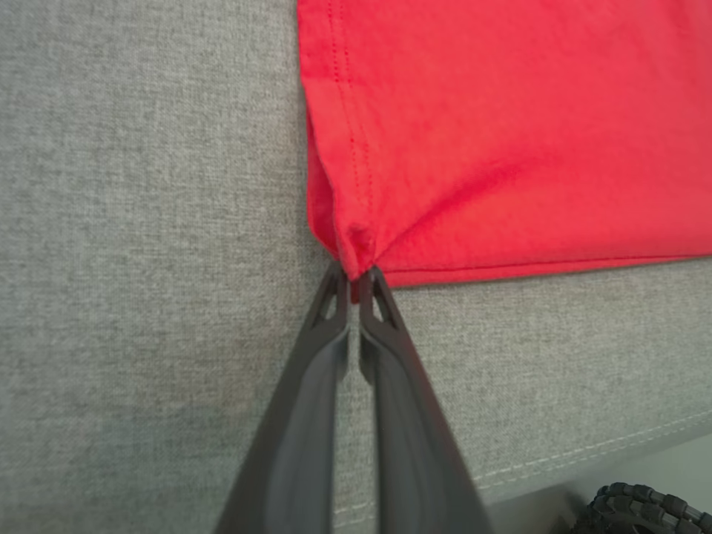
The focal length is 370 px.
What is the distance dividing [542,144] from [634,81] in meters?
0.079

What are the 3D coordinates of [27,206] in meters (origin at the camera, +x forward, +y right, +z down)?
(0.081, -0.078, -0.014)

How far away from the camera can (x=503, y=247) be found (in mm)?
126

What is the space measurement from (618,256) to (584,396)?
58 millimetres

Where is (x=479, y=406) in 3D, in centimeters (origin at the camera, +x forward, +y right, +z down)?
(11.7, 4.0, 4.4)

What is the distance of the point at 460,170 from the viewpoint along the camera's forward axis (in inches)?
4.85

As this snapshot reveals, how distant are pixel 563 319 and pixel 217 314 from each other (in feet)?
0.384

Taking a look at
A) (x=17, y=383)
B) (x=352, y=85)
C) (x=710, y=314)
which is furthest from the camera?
(x=710, y=314)

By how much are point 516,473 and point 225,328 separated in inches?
4.16

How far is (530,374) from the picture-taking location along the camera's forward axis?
0.125m

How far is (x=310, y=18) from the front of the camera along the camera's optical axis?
0.376 ft

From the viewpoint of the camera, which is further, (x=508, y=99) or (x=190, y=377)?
(x=508, y=99)

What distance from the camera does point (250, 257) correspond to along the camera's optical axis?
97 mm

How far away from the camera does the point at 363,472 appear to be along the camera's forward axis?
0.343 ft

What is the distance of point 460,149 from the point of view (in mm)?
126

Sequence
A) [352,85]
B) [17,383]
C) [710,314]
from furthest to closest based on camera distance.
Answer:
[710,314] → [352,85] → [17,383]

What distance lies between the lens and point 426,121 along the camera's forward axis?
4.92 inches

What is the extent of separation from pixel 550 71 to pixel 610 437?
14.9 centimetres

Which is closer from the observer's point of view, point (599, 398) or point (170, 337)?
point (170, 337)

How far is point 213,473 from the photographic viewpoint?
89mm

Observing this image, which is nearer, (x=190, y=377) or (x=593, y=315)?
(x=190, y=377)

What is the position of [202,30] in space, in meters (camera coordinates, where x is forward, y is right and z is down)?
(0.104, -0.046, -0.072)

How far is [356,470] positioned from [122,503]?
59 millimetres
